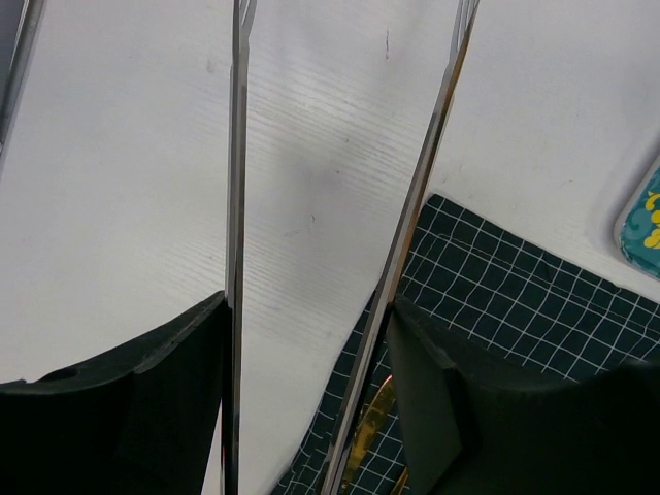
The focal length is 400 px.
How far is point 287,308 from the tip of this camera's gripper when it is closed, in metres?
0.14

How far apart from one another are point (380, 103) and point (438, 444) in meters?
0.22

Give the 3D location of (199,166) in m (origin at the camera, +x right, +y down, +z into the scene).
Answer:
(-0.081, -0.056, 0.257)

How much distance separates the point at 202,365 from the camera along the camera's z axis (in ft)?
0.36

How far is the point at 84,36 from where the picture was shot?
237mm

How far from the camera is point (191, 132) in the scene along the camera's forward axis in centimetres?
25.2

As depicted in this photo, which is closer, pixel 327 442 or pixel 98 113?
pixel 98 113

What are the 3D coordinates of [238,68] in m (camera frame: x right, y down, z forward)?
(-0.053, -0.112, 0.243)

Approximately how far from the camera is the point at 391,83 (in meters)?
0.25

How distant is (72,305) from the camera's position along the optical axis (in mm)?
278

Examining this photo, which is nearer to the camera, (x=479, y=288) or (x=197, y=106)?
(x=197, y=106)

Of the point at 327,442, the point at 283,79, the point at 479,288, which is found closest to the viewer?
the point at 283,79

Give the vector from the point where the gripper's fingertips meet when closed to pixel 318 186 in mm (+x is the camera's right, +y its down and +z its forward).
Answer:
(0, -61, 112)

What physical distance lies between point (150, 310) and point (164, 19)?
18.6cm

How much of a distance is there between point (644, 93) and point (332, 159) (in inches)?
7.90

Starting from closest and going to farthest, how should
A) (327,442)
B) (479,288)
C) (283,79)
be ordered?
(283,79) < (479,288) < (327,442)

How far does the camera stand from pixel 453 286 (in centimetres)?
27.7

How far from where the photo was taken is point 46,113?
0.25m

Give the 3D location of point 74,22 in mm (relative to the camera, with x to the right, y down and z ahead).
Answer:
(-149, -137, 235)

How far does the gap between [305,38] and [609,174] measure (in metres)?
0.21

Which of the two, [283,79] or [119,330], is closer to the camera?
[283,79]

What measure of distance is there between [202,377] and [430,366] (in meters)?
0.06

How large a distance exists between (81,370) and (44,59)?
0.25 metres

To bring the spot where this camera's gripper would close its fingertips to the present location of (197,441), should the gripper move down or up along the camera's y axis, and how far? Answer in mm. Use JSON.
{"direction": "down", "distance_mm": 33}

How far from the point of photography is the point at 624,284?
0.925 feet

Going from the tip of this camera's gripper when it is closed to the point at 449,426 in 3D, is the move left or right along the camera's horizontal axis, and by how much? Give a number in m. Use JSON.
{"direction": "right", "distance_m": 0.028}

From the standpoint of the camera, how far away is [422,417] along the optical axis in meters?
0.09
